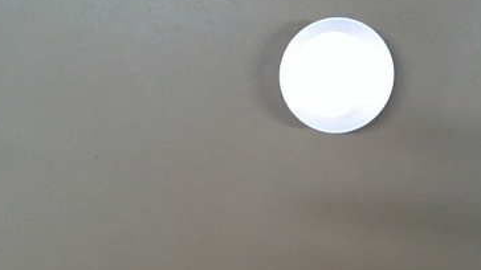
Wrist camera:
(1) The pink bowl less wide than 200 mm? (Y/N)
Solution: Y
(2) For this image, determine the depth of the pink bowl. Use mm.
Solution: 565 mm
